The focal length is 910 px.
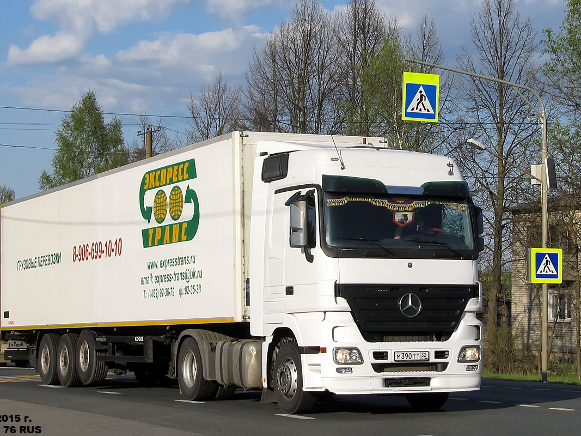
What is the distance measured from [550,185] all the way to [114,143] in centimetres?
4646

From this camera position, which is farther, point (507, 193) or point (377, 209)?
point (507, 193)

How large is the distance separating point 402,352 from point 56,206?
1044cm

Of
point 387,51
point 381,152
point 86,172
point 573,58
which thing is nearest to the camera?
point 381,152

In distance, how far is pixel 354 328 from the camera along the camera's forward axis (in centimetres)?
1120

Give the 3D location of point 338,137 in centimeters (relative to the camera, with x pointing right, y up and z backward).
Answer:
(76, 127, -1430)

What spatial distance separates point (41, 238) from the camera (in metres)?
20.1

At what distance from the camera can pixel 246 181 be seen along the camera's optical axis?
43.9 feet

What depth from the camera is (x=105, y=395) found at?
1631 cm

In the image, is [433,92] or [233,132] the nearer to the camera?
[233,132]

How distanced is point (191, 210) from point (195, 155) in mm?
888

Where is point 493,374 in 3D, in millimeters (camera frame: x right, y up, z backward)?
(6034, -4651, -26962)

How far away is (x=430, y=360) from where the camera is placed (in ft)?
37.7

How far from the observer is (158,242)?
15372 mm

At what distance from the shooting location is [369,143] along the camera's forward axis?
47.2 feet

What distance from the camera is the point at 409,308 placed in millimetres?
11463

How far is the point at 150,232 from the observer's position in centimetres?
1563

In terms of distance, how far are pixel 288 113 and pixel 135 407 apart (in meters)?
32.4

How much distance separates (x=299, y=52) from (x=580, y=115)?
1860cm

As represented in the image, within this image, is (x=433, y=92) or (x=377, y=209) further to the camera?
(x=433, y=92)

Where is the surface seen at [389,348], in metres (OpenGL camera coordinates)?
(1.23, -1.63, -11.31)

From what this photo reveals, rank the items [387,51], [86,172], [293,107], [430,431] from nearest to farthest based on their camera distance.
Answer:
[430,431] < [387,51] < [293,107] < [86,172]

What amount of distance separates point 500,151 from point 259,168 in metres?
30.8
